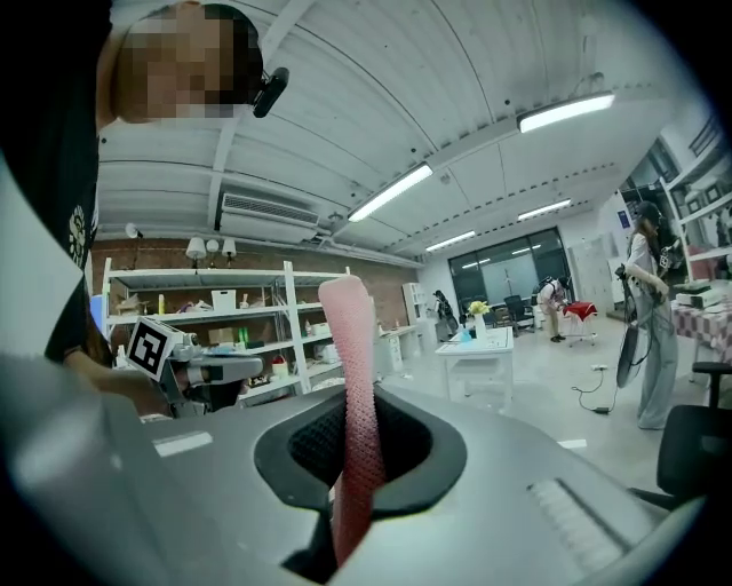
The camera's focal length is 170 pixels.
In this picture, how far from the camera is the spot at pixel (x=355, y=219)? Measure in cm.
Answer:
approx. 221.5 centimetres
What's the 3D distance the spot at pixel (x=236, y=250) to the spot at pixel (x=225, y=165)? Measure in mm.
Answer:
approx. 1235 millimetres
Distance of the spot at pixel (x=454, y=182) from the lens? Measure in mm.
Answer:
approx. 2156 millimetres
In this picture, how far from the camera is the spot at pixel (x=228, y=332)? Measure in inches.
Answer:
approx. 63.2 inches
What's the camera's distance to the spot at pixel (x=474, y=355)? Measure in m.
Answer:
approx. 1.132 metres
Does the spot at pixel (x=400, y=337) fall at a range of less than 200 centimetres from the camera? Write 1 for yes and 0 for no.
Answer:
0
